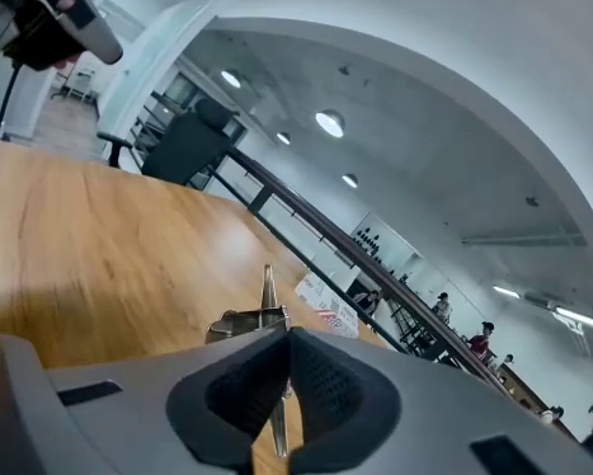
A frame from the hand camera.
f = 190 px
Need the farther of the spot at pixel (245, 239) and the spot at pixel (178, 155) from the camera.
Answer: the spot at pixel (178, 155)
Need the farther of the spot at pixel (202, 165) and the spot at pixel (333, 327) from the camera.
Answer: the spot at pixel (202, 165)
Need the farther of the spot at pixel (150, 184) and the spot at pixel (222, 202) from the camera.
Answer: the spot at pixel (222, 202)
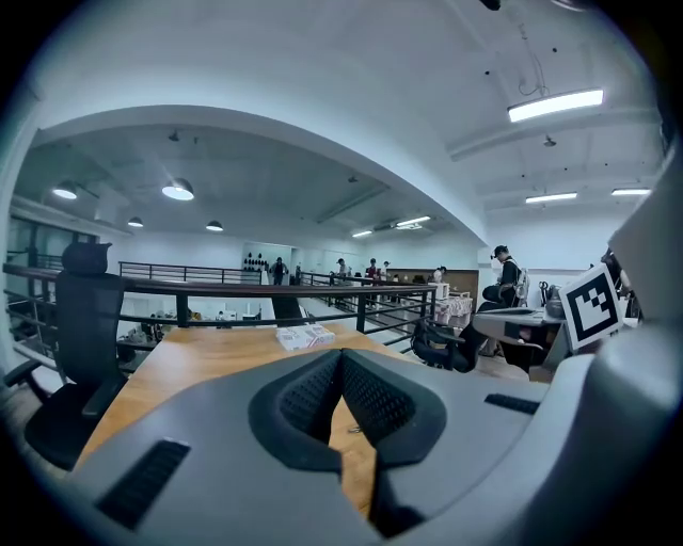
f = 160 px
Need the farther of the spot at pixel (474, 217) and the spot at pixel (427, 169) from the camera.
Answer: the spot at pixel (474, 217)
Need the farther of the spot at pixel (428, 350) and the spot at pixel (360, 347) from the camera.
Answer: the spot at pixel (428, 350)
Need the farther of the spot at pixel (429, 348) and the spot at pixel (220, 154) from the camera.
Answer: the spot at pixel (220, 154)
